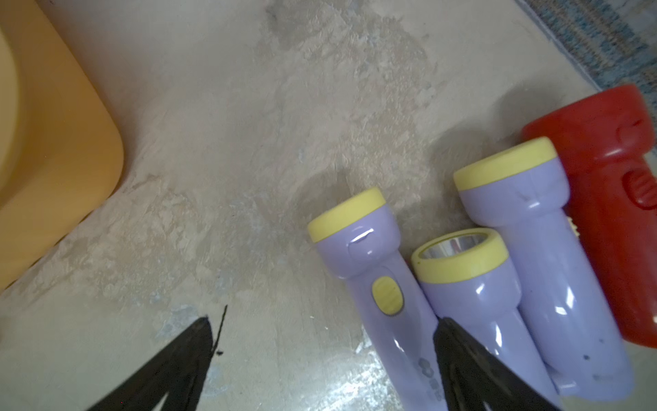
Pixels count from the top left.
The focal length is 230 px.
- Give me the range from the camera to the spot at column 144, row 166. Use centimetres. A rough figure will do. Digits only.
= 17
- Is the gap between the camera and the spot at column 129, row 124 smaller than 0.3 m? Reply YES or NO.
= YES
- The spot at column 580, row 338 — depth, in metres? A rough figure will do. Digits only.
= 0.11
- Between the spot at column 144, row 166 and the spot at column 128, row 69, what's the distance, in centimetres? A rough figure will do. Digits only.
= 7
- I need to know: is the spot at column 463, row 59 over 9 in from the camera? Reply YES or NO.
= NO
